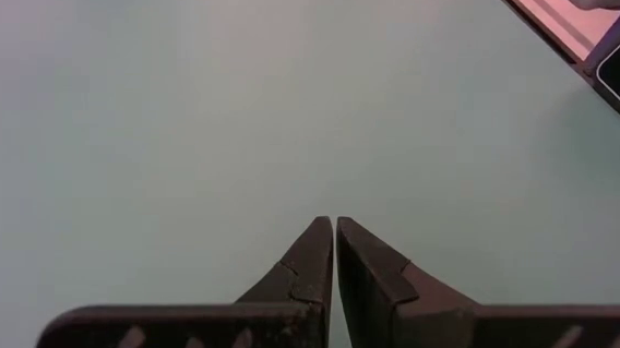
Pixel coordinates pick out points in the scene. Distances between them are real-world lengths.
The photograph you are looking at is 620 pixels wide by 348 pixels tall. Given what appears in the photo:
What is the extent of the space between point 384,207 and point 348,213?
15mm

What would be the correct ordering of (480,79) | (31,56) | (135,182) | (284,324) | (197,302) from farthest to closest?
(480,79) → (31,56) → (135,182) → (197,302) → (284,324)

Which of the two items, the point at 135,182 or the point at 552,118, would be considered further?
the point at 552,118

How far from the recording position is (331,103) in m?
0.178

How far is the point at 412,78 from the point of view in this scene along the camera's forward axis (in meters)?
0.197

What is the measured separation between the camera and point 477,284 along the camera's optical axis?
13.0 centimetres

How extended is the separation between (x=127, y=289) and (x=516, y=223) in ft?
0.496

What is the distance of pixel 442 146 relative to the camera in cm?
16.9

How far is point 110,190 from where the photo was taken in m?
0.134

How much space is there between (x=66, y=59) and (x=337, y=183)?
152 millimetres

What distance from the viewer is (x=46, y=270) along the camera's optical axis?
11.5 cm

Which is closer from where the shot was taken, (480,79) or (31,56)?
(31,56)

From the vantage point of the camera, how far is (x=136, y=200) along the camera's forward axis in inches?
5.26

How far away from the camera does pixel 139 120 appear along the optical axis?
0.157 meters

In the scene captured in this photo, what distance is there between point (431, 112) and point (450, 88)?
25 millimetres

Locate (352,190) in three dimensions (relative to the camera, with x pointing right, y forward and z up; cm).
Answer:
(1.7, 14.9, -0.7)

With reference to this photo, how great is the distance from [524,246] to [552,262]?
1.1 cm

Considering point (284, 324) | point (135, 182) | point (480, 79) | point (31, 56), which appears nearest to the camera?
point (284, 324)

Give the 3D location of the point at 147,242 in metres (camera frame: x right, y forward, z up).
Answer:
(-0.058, 0.124, -0.024)

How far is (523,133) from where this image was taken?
0.592 feet

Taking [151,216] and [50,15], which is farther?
[50,15]

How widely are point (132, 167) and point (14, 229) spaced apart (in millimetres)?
44

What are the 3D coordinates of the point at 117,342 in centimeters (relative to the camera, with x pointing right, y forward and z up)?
(-2.0, 3.6, -1.7)
